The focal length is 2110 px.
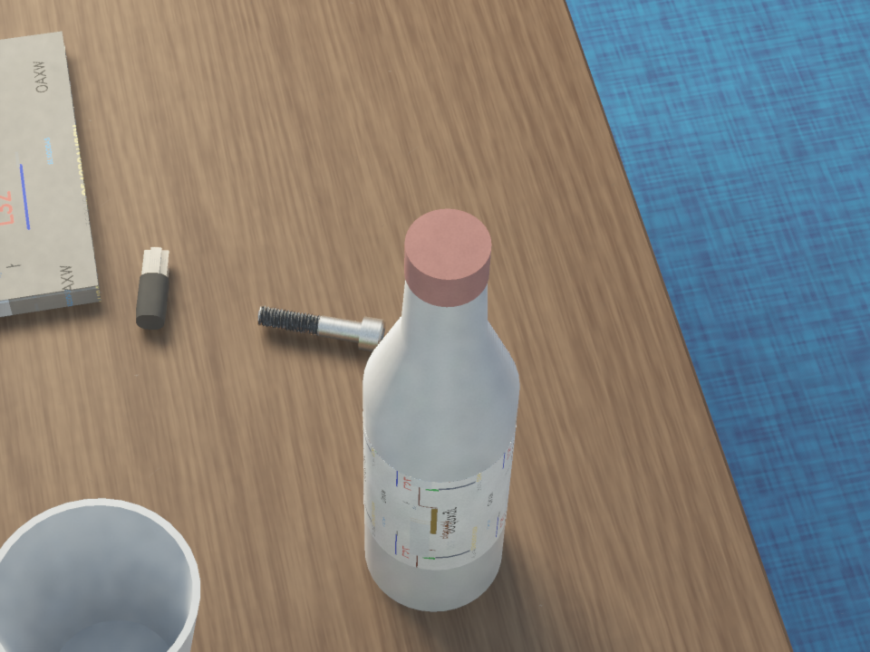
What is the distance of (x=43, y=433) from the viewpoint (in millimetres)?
950

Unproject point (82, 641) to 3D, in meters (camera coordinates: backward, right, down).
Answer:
(-0.891, -0.149, 0.133)

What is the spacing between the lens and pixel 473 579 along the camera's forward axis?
2.924 ft

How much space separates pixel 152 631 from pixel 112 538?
2.40 inches

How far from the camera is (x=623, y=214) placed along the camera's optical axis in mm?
1024

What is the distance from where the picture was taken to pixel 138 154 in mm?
1037

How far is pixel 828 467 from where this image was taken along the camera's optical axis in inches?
75.85

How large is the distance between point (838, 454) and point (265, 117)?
40.06 inches

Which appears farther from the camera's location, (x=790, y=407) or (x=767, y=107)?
(x=767, y=107)

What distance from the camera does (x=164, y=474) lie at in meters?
0.94

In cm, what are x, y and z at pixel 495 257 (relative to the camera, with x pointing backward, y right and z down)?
(-100.8, 2.9, -3.3)

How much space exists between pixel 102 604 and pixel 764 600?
0.28 m

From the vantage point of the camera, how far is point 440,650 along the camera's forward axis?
35.30 inches

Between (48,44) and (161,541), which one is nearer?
(161,541)

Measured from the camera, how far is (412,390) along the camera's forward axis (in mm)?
776

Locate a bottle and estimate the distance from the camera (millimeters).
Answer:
(439,425), 783 millimeters

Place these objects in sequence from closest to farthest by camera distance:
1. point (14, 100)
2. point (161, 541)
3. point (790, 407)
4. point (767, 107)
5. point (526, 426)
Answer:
point (161, 541), point (526, 426), point (14, 100), point (790, 407), point (767, 107)

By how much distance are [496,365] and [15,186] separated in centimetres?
32.9
